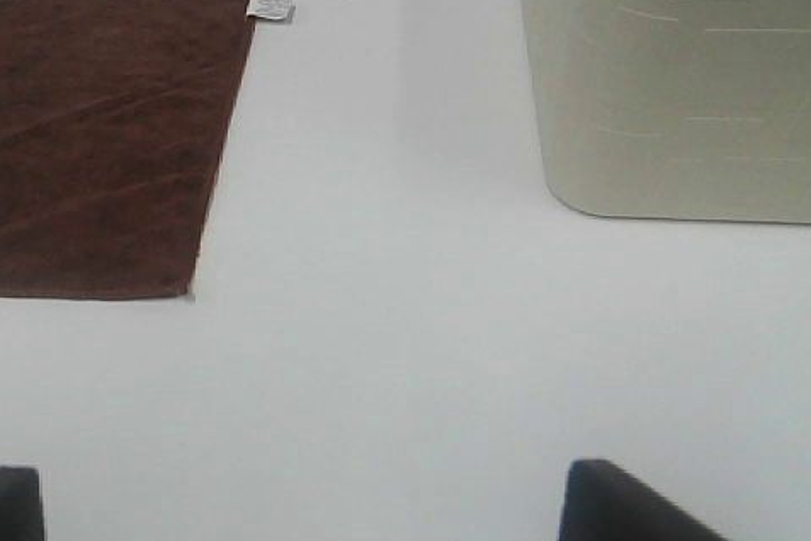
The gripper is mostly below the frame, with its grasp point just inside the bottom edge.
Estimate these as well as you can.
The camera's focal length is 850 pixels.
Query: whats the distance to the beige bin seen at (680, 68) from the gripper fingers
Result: Approx. 34.5 cm
